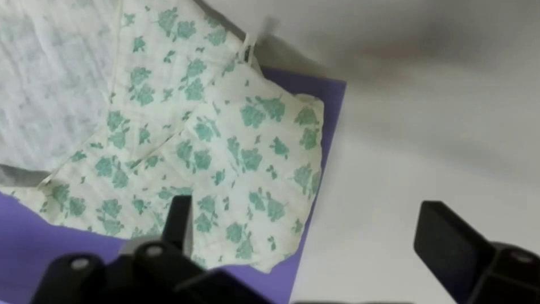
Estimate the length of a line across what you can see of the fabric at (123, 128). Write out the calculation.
Real size ≈ 18.7 cm
Opposite edges: (48, 221), (213, 19)
Apparent size = √((213 - 48)² + (221 - 19)²) = 261 px
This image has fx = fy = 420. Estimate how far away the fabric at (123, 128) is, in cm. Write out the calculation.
Depth = focal length × real size / apparent size = 420 × 18.7 / 261 = 30.1 cm
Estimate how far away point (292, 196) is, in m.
0.270
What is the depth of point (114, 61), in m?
0.280
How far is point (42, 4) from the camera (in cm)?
27.1
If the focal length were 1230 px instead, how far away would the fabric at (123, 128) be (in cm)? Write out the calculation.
Depth = focal length × real size / apparent size = 1230 × 18.7 / 261 = 88.1 cm
